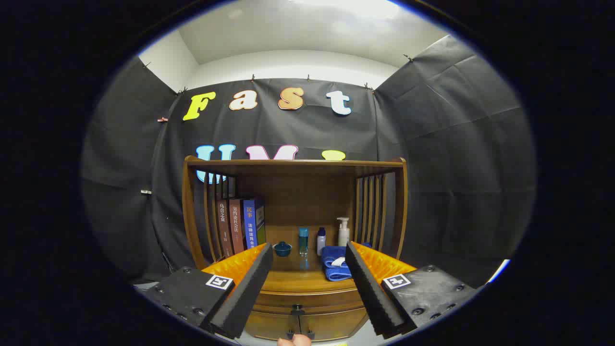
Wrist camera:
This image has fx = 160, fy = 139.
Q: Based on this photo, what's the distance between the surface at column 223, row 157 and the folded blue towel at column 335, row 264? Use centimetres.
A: ~100.4 centimetres
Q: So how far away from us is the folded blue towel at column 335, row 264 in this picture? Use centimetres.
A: Maybe 37.5 centimetres.
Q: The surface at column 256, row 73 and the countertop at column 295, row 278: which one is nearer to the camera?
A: The countertop at column 295, row 278, I think.
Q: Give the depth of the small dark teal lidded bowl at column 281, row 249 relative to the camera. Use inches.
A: It's roughly 20.6 inches from the lens.
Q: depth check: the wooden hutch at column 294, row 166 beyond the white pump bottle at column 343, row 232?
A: no
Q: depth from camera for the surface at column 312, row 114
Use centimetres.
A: I'd say 109.8 centimetres.
